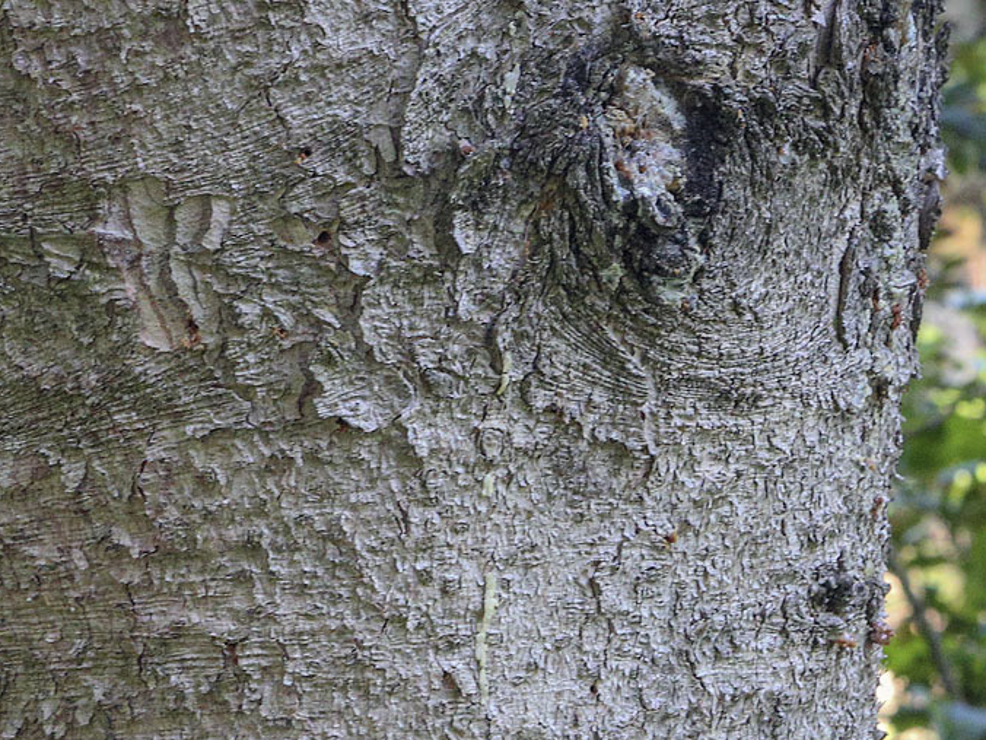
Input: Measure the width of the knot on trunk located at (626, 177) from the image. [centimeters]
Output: ~6.2 centimetres
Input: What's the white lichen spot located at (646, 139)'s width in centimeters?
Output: ~2.2 centimetres
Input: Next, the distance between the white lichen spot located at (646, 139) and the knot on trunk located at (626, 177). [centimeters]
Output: ~1.7 centimetres
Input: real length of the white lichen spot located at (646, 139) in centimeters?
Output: ~4.6 centimetres
